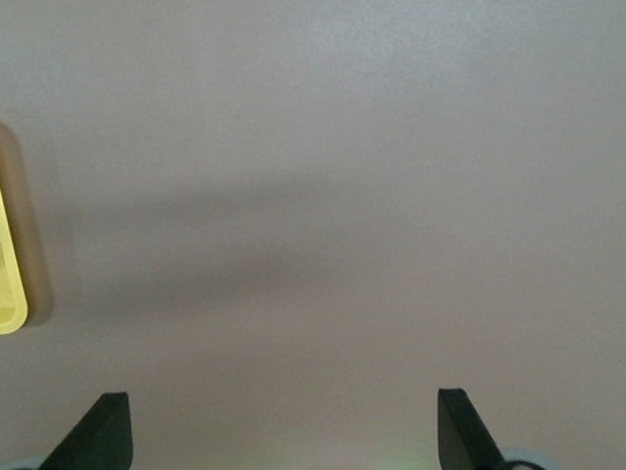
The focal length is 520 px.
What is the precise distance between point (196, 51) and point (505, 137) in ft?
1.209

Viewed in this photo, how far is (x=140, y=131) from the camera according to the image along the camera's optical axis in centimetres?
61.0

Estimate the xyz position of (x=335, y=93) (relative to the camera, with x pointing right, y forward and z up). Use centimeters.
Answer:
(2.6, 59.2, 16.2)

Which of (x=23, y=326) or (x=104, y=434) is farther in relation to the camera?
(x=23, y=326)

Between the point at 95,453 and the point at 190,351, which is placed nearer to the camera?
the point at 95,453

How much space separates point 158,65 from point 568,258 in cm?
54.0

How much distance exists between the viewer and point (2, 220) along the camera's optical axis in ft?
2.022

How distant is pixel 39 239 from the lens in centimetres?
65.0

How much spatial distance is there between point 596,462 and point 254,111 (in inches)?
25.35

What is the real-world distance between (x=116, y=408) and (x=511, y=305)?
0.594 m

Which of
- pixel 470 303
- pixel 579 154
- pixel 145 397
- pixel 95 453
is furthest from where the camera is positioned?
pixel 145 397

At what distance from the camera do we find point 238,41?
58.0 centimetres

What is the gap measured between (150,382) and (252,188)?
296 mm

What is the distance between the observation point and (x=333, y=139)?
1.986 ft

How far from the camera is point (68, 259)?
2.149 ft

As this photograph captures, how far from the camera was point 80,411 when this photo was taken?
71.1cm

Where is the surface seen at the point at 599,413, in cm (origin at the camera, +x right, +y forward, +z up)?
(37.6, 68.7, -23.4)

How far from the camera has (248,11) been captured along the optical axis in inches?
22.49

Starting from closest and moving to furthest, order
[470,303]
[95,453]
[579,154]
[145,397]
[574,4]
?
1. [95,453]
2. [574,4]
3. [579,154]
4. [470,303]
5. [145,397]

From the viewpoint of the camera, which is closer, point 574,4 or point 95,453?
point 95,453

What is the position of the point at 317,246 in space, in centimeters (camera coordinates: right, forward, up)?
(0.6, 64.0, -1.3)

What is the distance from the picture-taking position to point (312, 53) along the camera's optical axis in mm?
581

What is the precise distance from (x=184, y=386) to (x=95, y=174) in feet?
0.968
